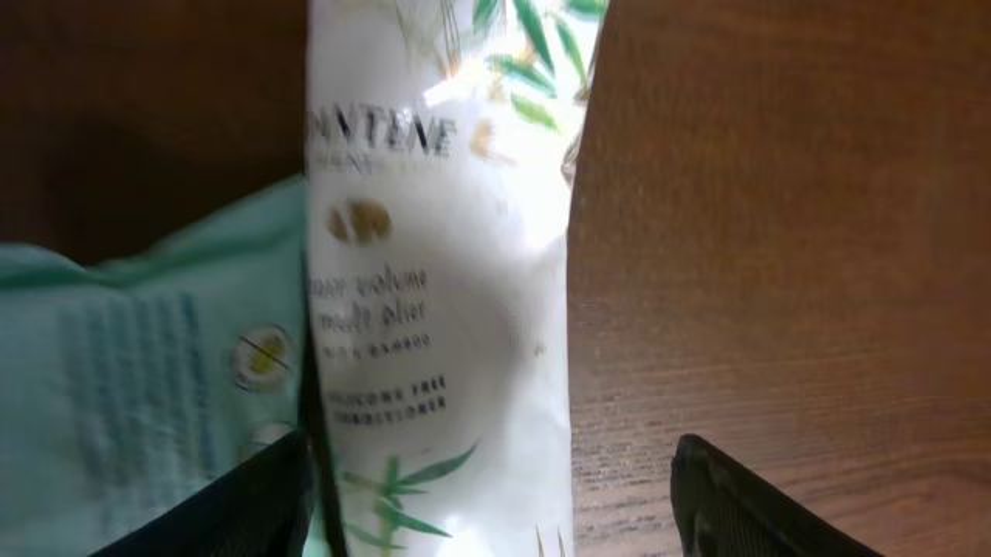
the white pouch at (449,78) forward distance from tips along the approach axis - 2.1 centimetres
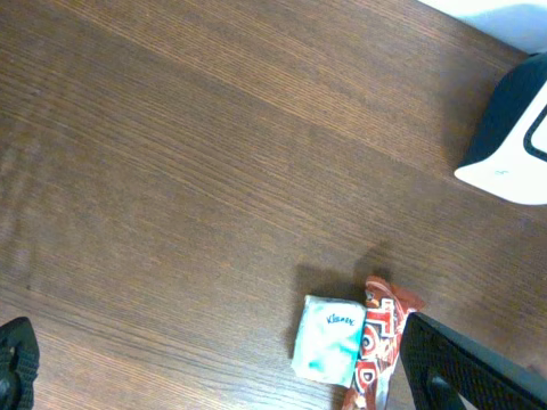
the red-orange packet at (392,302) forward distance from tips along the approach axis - 19.2 centimetres
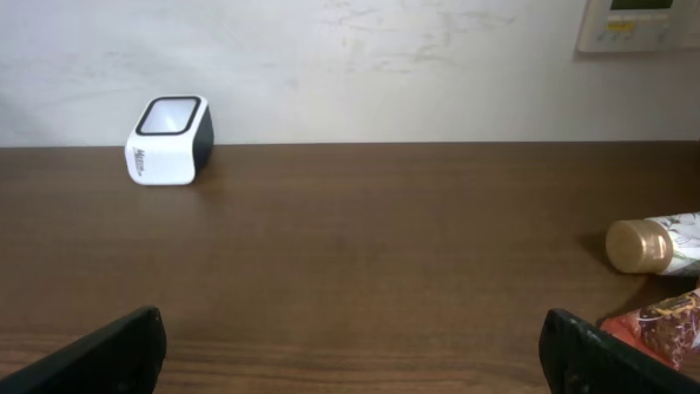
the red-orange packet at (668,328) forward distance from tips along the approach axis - 13.4 centimetres
